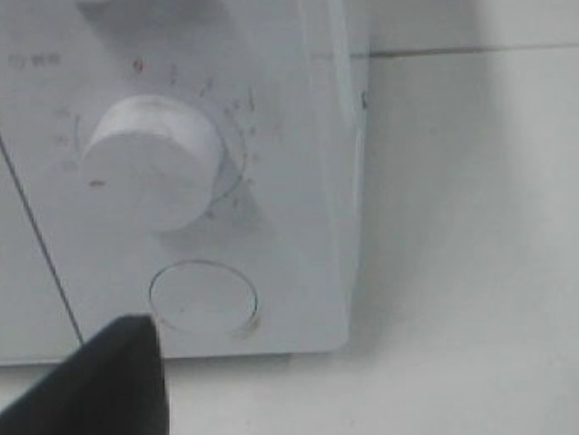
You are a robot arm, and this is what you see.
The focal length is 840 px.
Splitting the image down the middle and listing items per half, on which half's list, right or left, does the microwave at <104, 14> not appear?
1) left
2) right
=> 2
Cutting the print down the middle and keeping only the right piece, would you still have most of the round knob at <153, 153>?
1) yes
2) no
=> 2
